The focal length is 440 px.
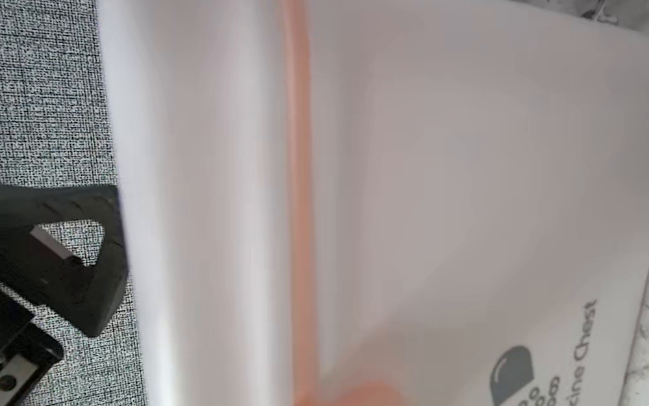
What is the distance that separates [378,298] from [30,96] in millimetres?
783

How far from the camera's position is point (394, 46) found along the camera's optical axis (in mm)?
77

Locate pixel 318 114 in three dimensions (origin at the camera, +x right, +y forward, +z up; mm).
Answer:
(0, 72, 13)

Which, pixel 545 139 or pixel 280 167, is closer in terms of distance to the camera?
pixel 280 167

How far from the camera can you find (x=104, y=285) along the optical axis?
17.2cm

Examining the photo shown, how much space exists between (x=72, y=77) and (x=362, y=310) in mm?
780

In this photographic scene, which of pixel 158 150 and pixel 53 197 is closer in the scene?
pixel 158 150

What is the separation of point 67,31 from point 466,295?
798mm

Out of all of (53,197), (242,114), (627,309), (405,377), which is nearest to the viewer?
(242,114)

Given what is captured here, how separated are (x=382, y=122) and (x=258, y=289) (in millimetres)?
34

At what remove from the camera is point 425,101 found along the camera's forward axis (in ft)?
0.265

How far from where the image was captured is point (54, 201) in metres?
0.167

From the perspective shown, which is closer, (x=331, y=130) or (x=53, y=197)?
(x=331, y=130)

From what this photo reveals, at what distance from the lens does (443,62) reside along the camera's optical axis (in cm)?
8.1

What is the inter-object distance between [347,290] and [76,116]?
30.34 inches

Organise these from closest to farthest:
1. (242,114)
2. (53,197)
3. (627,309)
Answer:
(242,114) < (627,309) < (53,197)

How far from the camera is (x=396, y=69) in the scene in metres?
0.077

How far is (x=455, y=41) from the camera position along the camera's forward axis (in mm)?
83

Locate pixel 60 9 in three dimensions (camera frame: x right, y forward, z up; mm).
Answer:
(-367, 739, 255)

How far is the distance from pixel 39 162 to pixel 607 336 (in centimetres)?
79.1

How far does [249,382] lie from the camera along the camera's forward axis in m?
0.081

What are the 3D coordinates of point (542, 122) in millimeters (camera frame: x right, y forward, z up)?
(50, 94, 17)

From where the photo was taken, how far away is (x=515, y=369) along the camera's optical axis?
109mm
